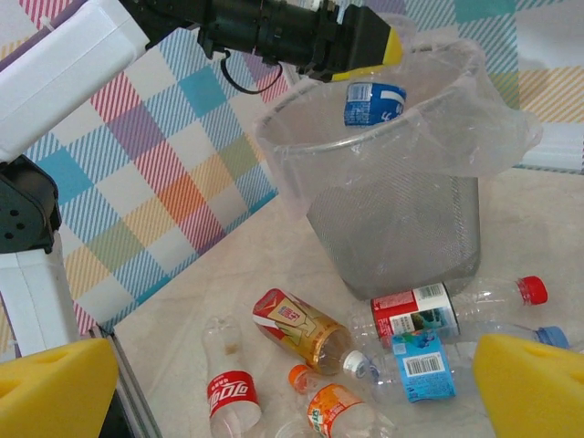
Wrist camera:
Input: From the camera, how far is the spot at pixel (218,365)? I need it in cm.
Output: 47.4 cm.
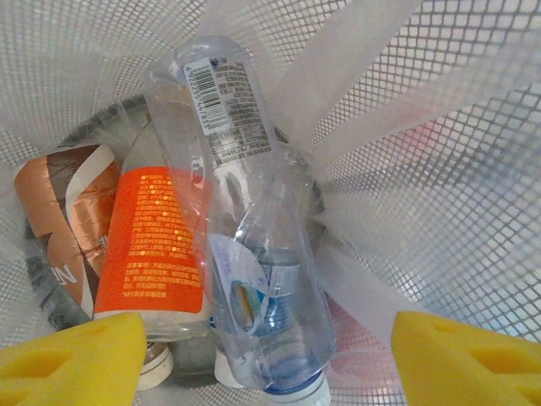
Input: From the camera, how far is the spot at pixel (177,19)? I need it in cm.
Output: 14.0 cm.
